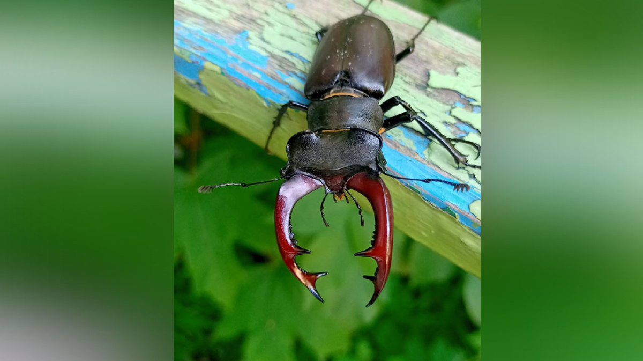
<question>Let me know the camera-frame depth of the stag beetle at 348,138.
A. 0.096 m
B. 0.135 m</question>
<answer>A</answer>
